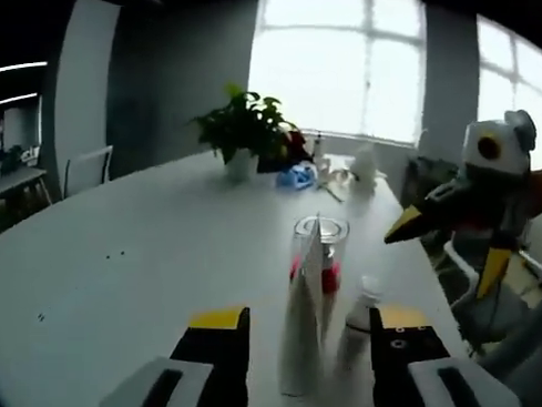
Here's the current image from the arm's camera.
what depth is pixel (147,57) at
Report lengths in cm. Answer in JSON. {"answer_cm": 229.8}
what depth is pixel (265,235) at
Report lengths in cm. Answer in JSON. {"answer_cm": 49.9}
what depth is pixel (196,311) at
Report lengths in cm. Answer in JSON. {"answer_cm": 28.5}
